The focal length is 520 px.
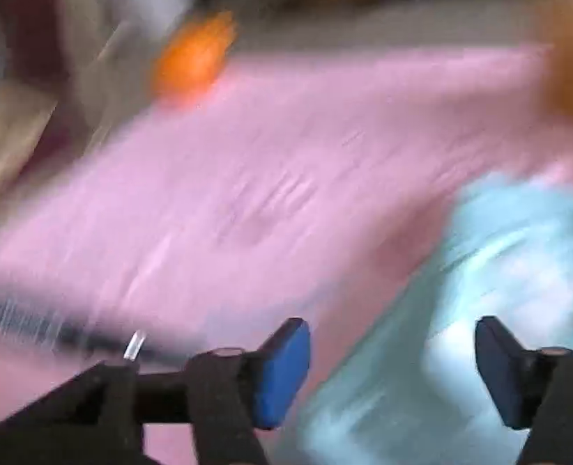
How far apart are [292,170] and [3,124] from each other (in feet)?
1.531

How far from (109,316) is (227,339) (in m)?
0.113

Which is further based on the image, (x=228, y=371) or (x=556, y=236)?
(x=556, y=236)

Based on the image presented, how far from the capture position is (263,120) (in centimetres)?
56.9

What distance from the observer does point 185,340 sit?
1.087 feet

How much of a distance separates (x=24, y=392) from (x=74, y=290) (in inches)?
4.27

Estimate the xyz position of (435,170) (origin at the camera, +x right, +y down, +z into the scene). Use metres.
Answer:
(0.114, -0.048, 0.386)

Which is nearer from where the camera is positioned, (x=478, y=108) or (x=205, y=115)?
(x=478, y=108)

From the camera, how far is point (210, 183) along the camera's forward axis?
491 millimetres

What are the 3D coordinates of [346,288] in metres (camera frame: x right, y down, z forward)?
(0.036, 0.035, 0.320)

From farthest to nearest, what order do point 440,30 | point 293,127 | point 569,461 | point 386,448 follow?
point 440,30 → point 293,127 → point 386,448 → point 569,461

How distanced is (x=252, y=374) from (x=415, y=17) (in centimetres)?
211.6

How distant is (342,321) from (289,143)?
248mm

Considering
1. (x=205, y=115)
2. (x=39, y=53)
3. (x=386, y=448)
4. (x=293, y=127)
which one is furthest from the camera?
(x=39, y=53)

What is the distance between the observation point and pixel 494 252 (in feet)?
0.870

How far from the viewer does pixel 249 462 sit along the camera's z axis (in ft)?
0.205

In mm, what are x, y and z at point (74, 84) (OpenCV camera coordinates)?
(-336, -218, 733)

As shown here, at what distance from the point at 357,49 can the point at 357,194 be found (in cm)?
156.9

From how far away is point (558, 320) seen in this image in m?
0.231

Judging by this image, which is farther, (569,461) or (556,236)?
(556,236)

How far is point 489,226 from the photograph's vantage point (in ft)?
0.924

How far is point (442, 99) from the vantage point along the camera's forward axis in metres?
0.476

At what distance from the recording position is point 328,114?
0.528 m
